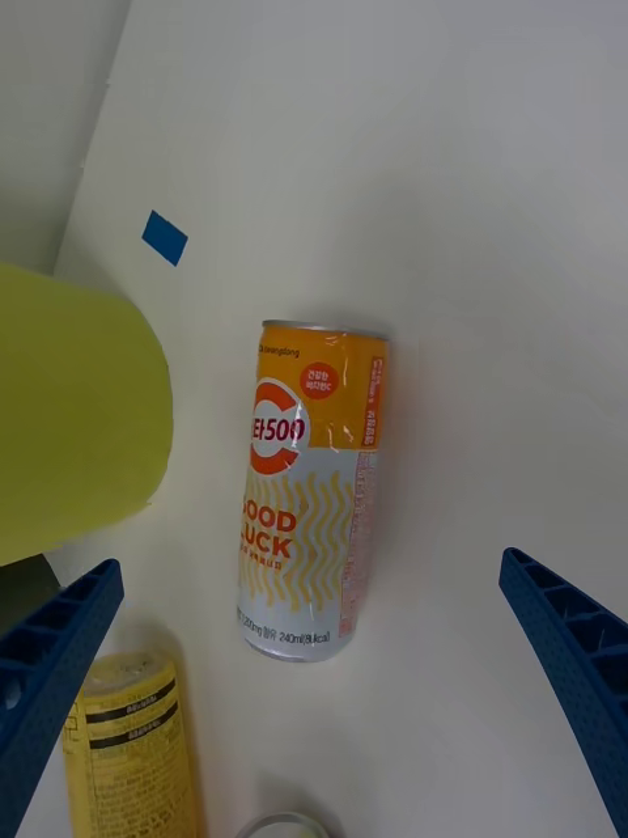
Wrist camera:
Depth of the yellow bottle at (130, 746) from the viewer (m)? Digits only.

0.262

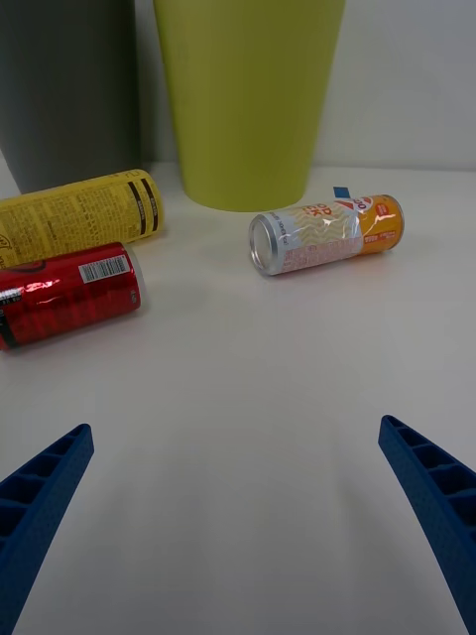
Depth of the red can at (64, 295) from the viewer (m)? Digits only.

0.254

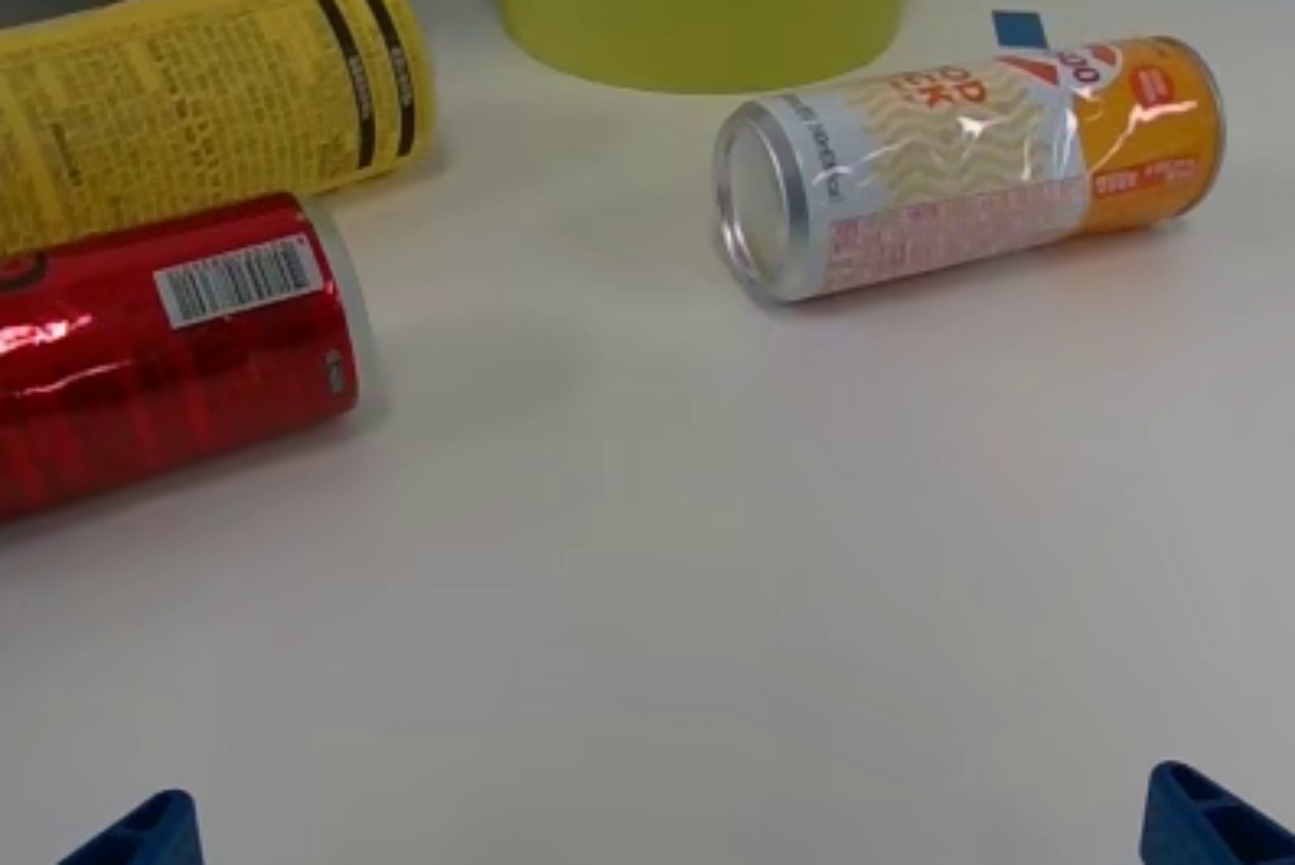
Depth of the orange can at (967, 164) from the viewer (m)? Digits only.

0.323

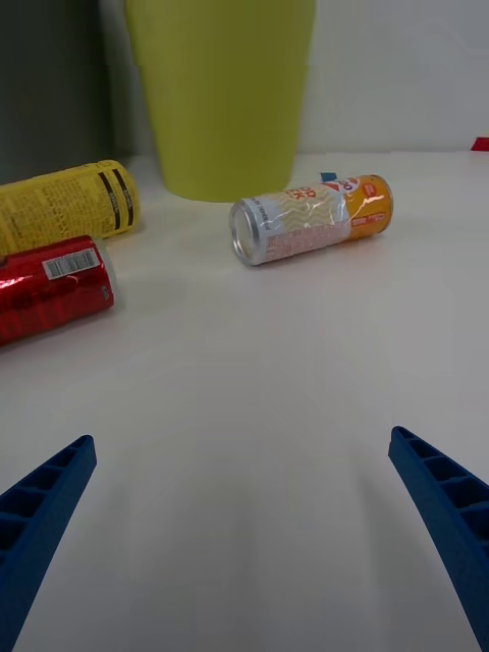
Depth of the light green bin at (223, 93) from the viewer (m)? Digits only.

0.360

